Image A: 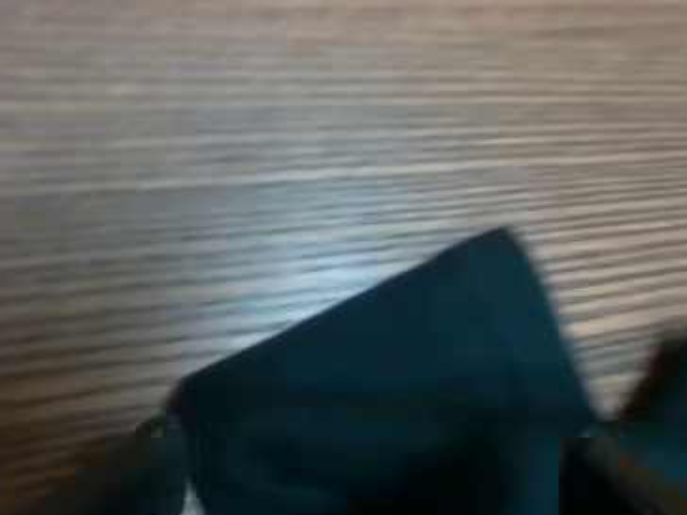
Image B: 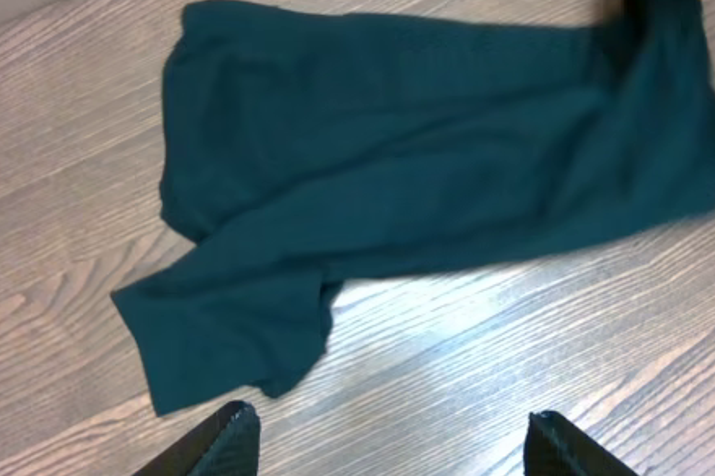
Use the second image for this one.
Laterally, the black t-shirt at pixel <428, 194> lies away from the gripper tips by 1 inch right.
